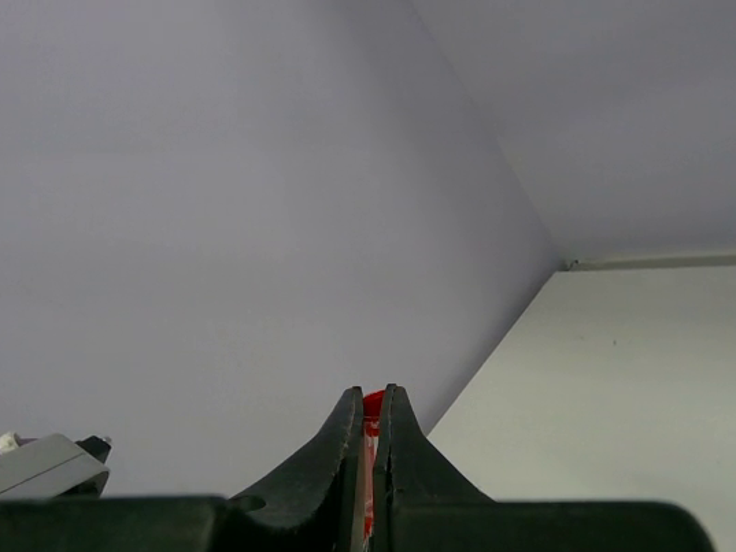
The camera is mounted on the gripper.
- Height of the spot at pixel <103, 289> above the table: 39.1 centimetres
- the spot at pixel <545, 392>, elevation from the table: 0.0 centimetres
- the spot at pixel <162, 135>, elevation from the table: 47.1 centimetres
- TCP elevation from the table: 34.5 centimetres
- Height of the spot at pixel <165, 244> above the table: 38.7 centimetres
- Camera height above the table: 41.7 centimetres
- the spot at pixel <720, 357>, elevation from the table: 0.0 centimetres
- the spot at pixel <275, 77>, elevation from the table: 45.2 centimetres
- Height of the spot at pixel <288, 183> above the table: 35.4 centimetres
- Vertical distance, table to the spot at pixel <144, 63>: 53.2 centimetres
